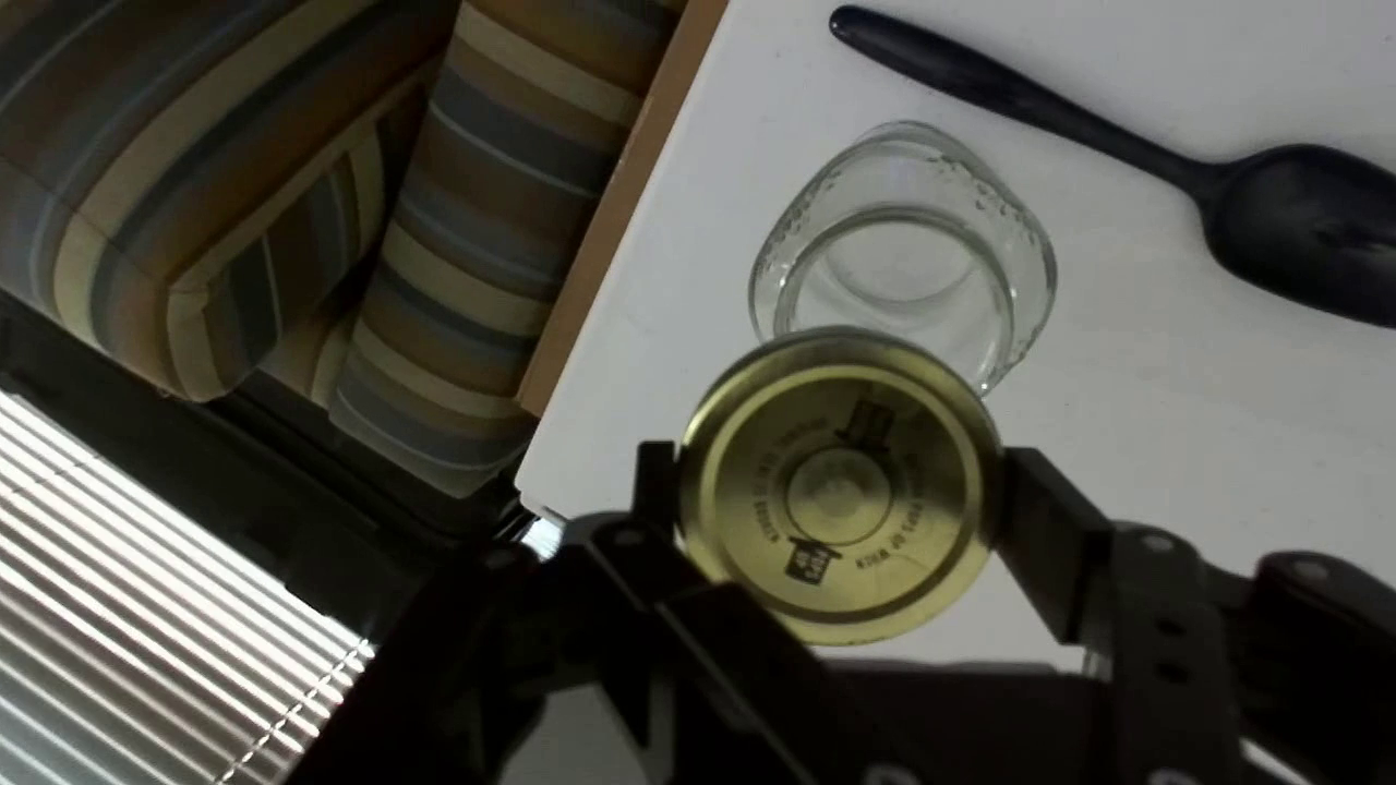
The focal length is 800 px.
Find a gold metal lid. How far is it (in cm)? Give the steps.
Pixel: (841, 461)
Opposite edges: (708, 392), (978, 571)
Apparent size = sqrt((978 - 708)^2 + (571 - 392)^2) = 324 px
Real size ≈ 6.4 cm
Depth = focal length * real size / apparent size = 800 * 6.4 / 324 = 15.8 cm
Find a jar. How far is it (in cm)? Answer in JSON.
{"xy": [909, 249], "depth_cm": 19.5}
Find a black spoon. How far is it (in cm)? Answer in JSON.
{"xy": [1296, 203], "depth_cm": 30.1}
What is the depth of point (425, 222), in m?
0.474
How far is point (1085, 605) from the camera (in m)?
0.132
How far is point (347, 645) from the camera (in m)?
0.862
